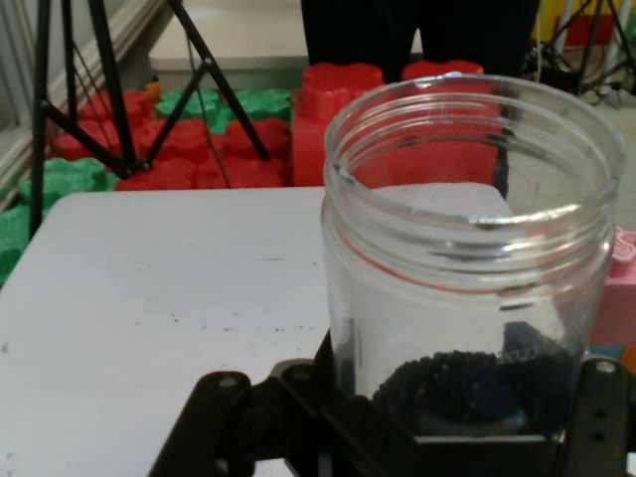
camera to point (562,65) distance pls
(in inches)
97.5 in.
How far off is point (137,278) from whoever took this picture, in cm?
67.8 cm.
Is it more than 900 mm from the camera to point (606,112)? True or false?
True.
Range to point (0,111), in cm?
105.1 cm.
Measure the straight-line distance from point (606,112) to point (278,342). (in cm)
209.8 cm.
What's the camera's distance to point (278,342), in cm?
58.8 cm.
